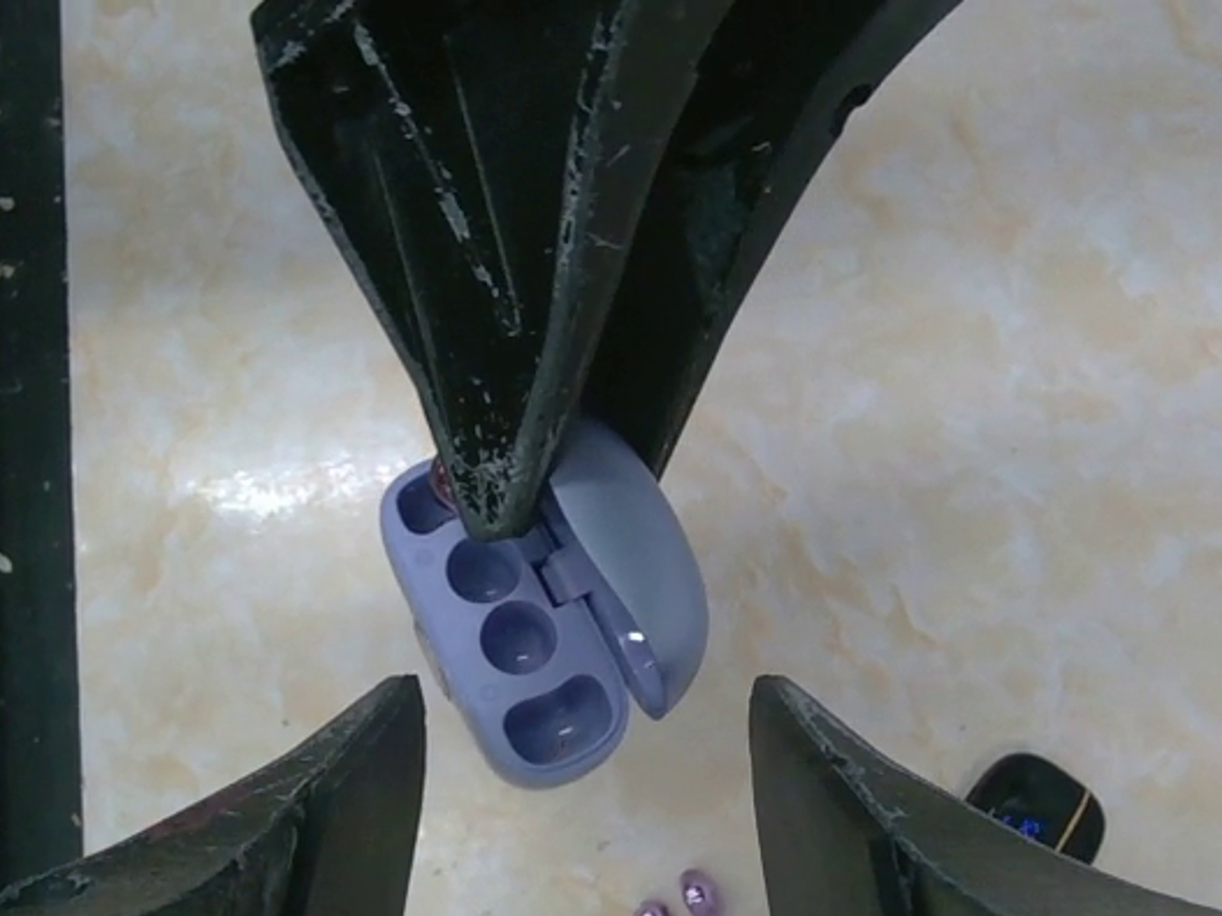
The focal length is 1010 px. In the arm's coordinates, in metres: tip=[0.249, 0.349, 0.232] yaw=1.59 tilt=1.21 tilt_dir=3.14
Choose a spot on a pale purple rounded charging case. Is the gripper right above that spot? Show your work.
Pale purple rounded charging case: pixel (562, 613)
Where the gripper would land: (581, 726)
Gap right in the image ≈ -0.004 m
Gap up in the image ≈ 0.018 m
Image right, in the arm's axes = (cos(yaw), sin(yaw)) = (cos(1.59), sin(1.59)) = (-0.019, 1.000)
Image up, in the arm's axes = (-sin(yaw), cos(yaw)) = (-1.000, -0.019)
Move = gap right × image right + gap up × image up = -0.004 × (-0.019, 1.000) + 0.018 × (-1.000, -0.019) = (-0.018, -0.004) m
New position = tip + move = (0.249, 0.349) + (-0.018, -0.004) = (0.231, 0.345) m
Length of the move = √((-0.018)² + (-0.004)²) = 0.018 m
Lined up (within 0.02 m)? 0.018 < 0.02, so yes
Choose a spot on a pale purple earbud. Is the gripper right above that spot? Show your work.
Pale purple earbud: pixel (699, 891)
Where the gripper would land: (581, 726)
Gap right in the image ≈ 0.050 m
Gap up in the image ≈ -0.022 m
Image right, in the arm's axes = (cos(yaw), sin(yaw)) = (cos(1.59), sin(1.59)) = (-0.019, 1.000)
Image up, in the arm's axes = (-sin(yaw), cos(yaw)) = (-1.000, -0.019)
Move = gap right × image right + gap up × image up = 0.050 × (-0.019, 1.000) + (-0.022) × (-1.000, -0.019) = (0.021, 0.050) m
New position = tip + move = (0.249, 0.349) + (0.021, 0.050) = (0.270, 0.399) m
Length of the move = √(0.021² + 0.050²) = 0.054 m
Lined up (within 0.02 m)? 0.054 ≥ 0.02, so no
